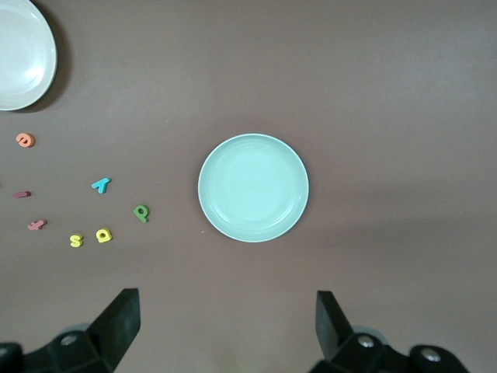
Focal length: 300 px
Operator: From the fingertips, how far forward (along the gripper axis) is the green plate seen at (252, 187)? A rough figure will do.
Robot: I'd say 16 inches.
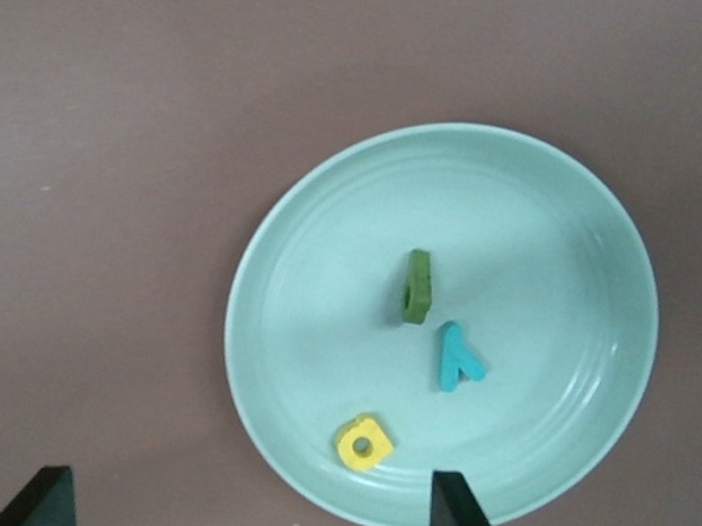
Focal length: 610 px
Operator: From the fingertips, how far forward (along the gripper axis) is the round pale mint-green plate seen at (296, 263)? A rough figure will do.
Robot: I'd say 5 inches.
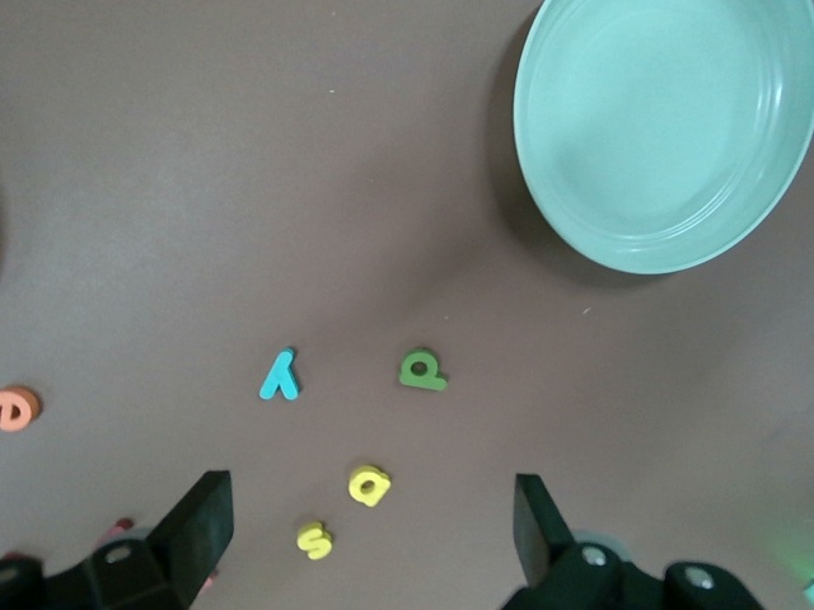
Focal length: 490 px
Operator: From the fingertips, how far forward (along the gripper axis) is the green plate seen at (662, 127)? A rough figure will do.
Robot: I'd say 7 inches.
